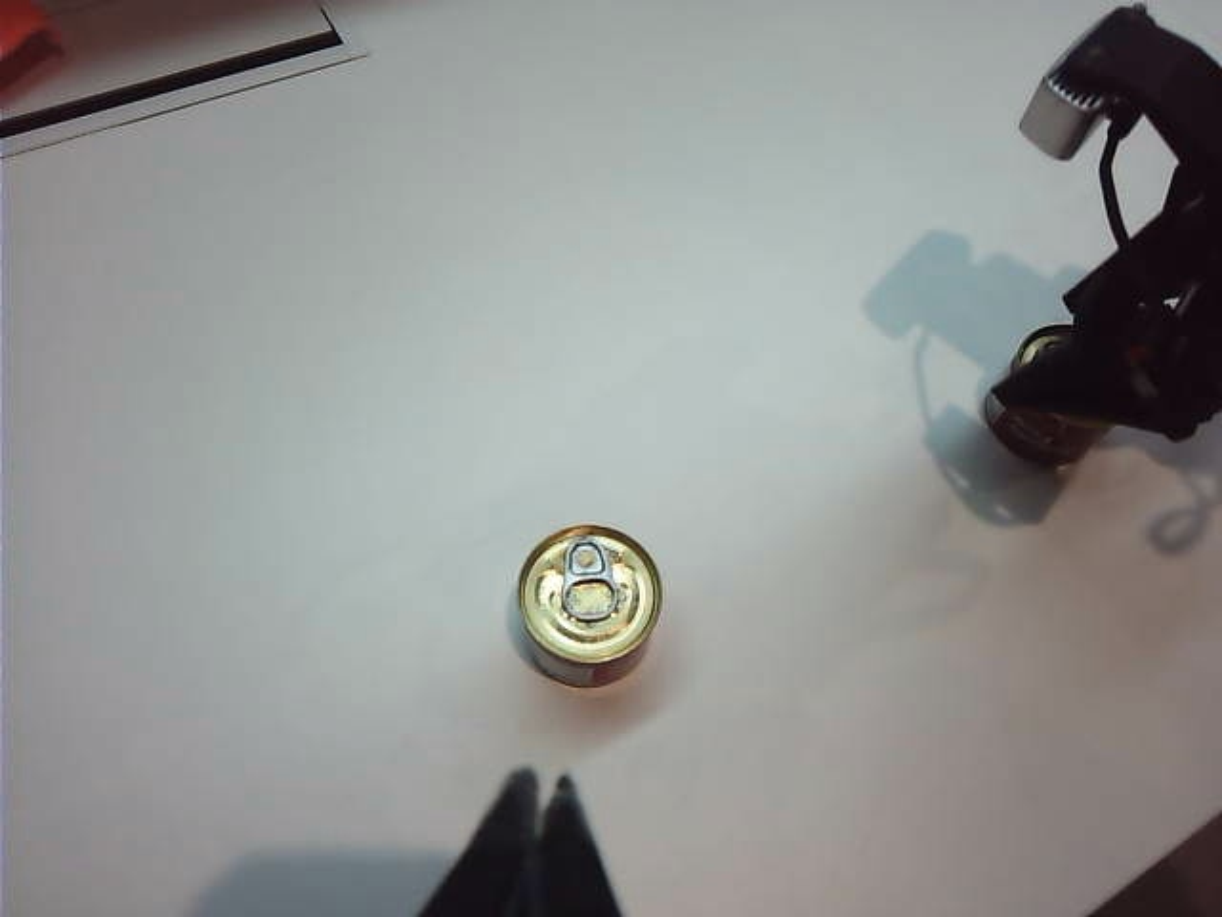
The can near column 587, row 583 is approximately 4.6 cm in width.
